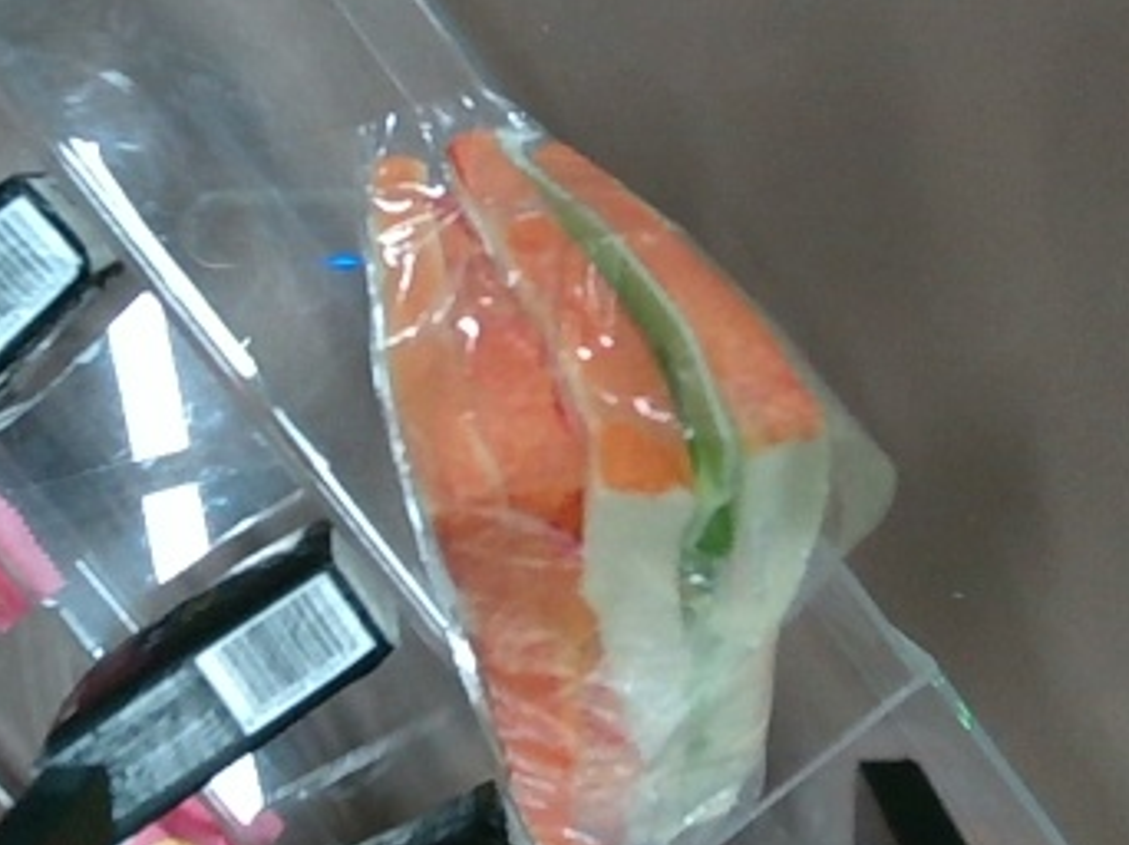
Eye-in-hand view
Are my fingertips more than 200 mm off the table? Yes.
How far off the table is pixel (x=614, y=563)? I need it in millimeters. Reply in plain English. It's 242 mm up.
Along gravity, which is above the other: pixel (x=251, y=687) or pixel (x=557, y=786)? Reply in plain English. It's pixel (x=557, y=786).
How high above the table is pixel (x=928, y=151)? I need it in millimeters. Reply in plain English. Its height is 0 mm.
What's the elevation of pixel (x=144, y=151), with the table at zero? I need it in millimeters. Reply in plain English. It's 138 mm up.
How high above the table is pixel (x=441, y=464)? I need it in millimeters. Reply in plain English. Its height is 237 mm.
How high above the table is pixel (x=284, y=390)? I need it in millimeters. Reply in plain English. Its height is 140 mm.
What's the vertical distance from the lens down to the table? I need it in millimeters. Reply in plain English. The camera is at 400 mm.
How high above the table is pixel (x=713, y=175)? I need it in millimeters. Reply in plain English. It's 0 mm up.
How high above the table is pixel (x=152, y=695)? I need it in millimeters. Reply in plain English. It's 142 mm up.
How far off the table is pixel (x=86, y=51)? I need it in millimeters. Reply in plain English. It's 139 mm up.
